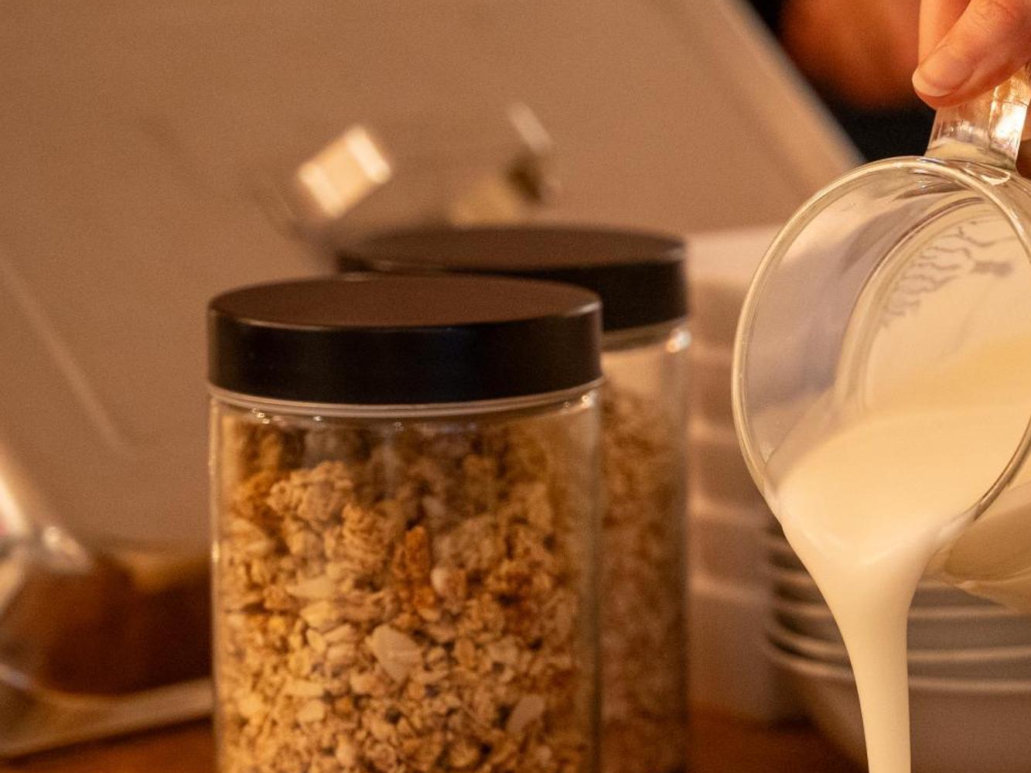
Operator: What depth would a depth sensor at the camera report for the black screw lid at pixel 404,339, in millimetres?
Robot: 981
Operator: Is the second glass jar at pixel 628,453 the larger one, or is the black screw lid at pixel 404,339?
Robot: second glass jar
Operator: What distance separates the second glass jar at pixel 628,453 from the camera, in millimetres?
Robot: 1125
